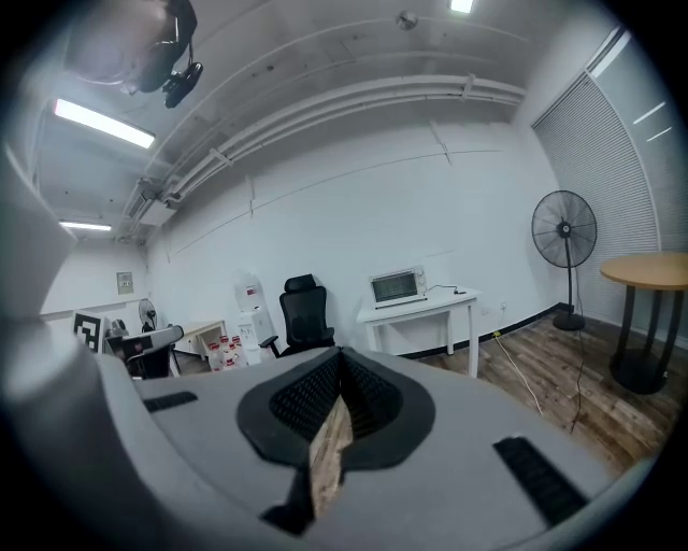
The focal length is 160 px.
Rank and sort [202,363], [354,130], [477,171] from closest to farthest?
[477,171]
[354,130]
[202,363]

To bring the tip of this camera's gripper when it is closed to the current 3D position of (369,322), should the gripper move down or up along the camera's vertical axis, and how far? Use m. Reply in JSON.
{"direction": "down", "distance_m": 0.302}

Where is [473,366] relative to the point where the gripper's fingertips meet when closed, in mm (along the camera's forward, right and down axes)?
(846, 1010, 686)

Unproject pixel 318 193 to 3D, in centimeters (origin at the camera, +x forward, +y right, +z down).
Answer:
(173.8, -28.3, -88.3)

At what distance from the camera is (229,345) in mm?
1650

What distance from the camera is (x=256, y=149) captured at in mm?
1535

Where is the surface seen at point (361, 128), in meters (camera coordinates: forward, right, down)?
(1.628, 0.223, -1.755)

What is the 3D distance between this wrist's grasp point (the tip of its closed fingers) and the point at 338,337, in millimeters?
1786

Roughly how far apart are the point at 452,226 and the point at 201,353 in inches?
169.50

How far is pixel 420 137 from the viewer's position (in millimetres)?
1491

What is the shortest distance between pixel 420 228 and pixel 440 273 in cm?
50.1

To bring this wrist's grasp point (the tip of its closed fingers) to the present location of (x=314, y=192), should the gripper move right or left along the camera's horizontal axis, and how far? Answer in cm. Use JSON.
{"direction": "left", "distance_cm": 32.8}

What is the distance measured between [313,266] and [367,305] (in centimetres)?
73.2

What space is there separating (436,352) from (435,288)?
75.2cm

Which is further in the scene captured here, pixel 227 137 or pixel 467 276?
pixel 227 137

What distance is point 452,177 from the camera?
1442 mm

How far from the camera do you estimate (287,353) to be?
4.614 ft

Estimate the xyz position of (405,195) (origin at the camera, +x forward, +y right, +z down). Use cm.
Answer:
(155.3, 64.9, -78.9)

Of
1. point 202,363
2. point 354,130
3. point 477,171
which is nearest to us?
point 477,171

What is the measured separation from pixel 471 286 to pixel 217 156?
3199mm

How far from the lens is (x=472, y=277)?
1.45m

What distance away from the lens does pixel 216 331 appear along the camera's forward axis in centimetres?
209.4

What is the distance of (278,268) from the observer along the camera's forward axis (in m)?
1.85

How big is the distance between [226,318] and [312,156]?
2.54 meters

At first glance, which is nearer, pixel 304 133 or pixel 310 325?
pixel 310 325

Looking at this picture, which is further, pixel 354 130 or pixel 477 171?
pixel 354 130

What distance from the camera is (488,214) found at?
1.37m
